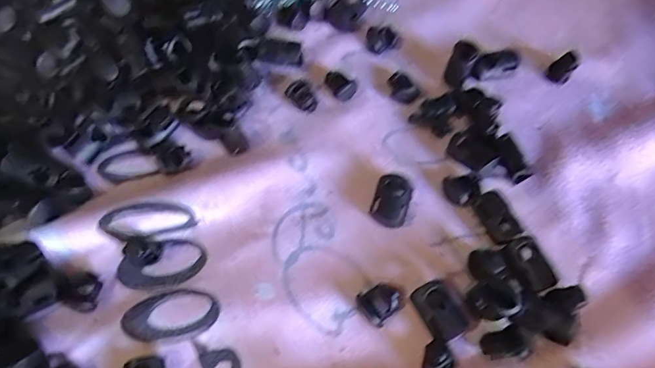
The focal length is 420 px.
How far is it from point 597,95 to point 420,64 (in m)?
0.080

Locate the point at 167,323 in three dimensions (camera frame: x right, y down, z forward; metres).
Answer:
(-0.058, 0.051, 0.153)

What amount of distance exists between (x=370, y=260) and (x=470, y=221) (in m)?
0.044

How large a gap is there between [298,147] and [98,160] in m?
0.088

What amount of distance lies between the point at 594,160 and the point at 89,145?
0.690 feet

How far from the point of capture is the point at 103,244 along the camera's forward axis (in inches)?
6.48

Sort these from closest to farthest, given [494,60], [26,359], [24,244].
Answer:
1. [26,359]
2. [24,244]
3. [494,60]

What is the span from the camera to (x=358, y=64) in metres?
0.200

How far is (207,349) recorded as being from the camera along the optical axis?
151mm

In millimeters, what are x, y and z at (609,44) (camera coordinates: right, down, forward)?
(133, -66, 202)

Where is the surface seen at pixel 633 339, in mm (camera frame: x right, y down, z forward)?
(106, 54, 148)

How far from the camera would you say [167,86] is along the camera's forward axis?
7.41 inches

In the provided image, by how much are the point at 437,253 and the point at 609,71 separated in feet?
0.396

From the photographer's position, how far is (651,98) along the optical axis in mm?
187

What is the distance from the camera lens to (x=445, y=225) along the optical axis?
0.169 metres

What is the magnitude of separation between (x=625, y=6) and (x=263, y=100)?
186 mm

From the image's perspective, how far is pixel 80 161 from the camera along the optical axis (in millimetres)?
176

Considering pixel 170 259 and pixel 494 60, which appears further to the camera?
pixel 494 60

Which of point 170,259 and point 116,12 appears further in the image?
point 116,12

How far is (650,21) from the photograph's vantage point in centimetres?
20.9

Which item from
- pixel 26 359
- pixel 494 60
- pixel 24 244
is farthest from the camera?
pixel 494 60

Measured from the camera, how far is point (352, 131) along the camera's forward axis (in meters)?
0.183

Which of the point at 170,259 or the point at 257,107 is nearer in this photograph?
the point at 170,259
